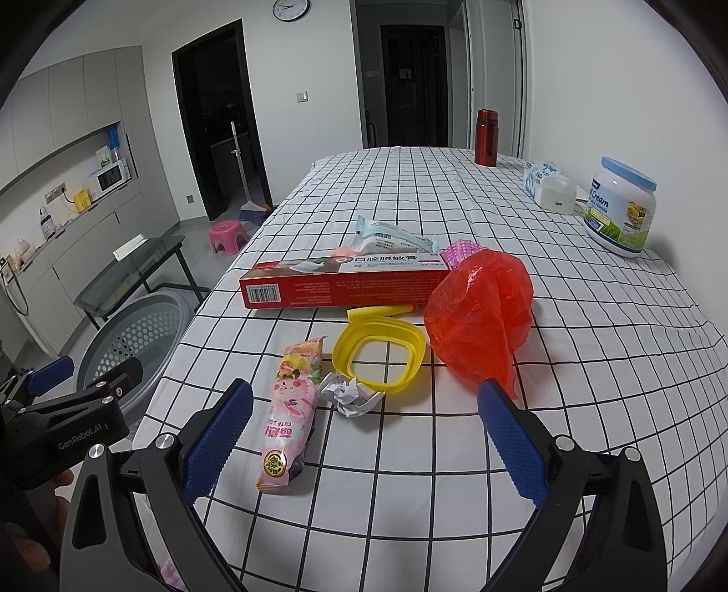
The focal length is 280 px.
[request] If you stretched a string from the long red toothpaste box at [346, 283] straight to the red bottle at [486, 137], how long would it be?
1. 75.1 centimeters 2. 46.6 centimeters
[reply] 1
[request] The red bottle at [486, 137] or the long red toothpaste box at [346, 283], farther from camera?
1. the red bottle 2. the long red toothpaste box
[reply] 1
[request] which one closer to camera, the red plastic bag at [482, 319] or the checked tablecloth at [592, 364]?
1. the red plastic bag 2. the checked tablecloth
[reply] 1
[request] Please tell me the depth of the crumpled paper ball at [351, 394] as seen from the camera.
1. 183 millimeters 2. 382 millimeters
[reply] 1
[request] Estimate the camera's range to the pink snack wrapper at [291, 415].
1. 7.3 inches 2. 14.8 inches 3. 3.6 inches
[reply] 1
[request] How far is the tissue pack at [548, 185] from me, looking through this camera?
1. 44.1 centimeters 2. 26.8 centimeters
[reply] 1
